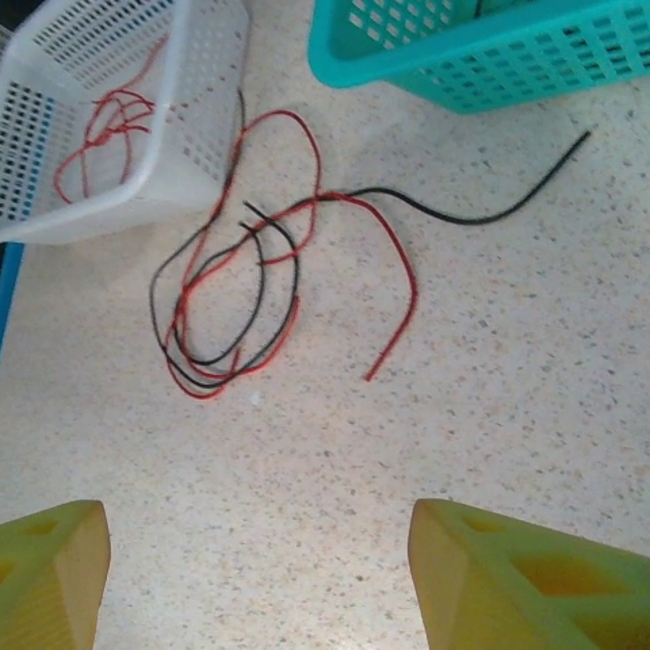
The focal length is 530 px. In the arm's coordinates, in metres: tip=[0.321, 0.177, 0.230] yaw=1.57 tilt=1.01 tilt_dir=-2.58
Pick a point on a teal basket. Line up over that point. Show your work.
Teal basket: pixel (555, 46)
Spot straight below the gripper: (555, 516)
Offset right in the picture ≈ 0.051 m
Offset up in the picture ≈ 0.195 m
Picture right, in the arm's axes = (cos(yaw), sin(yaw)) = (cos(1.57), sin(1.57)) = (0.001, 1.000)
Picture up, in the arm's axes = (-sin(yaw), cos(yaw)) = (-1.000, 0.001)
Move = offset right * picture right + offset up * picture up = 0.051 * (0.001, 1.000) + 0.195 * (-1.000, 0.001) = (-0.195, 0.051) m
Goal = tip + move = (0.321, 0.177) + (-0.195, 0.051) = (0.126, 0.228) m
Distance to move = sqrt((-0.195)^2 + 0.051^2) = 0.202 m
Lined up before the move (within 0.02 m)? 0.202 >= 0.02, so no
